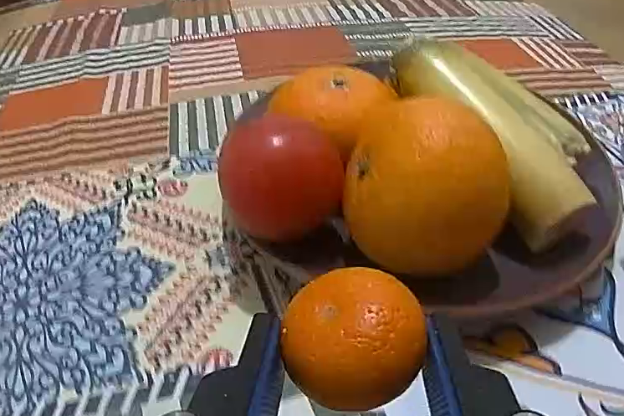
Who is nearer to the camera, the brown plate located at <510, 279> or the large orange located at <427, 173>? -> The large orange
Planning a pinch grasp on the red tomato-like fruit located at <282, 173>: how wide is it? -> Roughly 4.7 centimeters
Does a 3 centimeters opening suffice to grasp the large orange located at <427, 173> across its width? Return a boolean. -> False
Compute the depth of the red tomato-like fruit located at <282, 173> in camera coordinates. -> Roughly 18.1 centimeters
